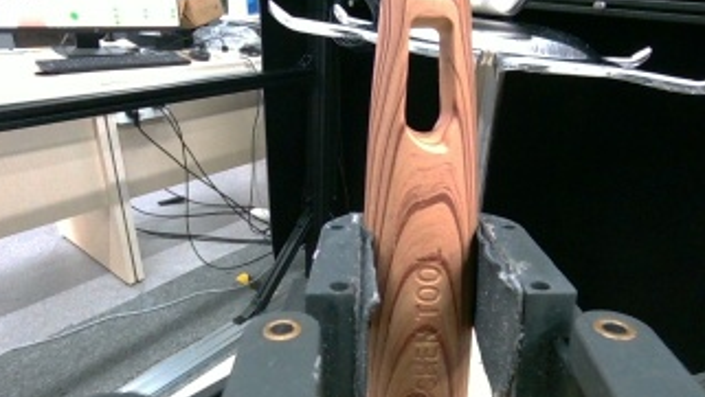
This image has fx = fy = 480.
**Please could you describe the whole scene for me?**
Two dark gripper jaws hold an upright, brown wood-grained object with a slot near its top and lettering along its length. Behind it on the left are a desk with a keyboard and part of a screen, with loose cables hanging down to a grey floor. The background on the right is mostly black, with shiny metallic pieces near the top.

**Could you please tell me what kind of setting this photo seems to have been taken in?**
An office or lab workspace

**20 cm — is the wooden handle at <420, 229> closer than that to the camera?**
Yes

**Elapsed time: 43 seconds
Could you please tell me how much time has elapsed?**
The elapsed time is 43 seconds.

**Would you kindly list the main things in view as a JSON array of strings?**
["wood-grained handle with a slot", "gripper jaws", "desk", "keyboard", "monitor", "cables", "carpeted floor", "metal frame"]

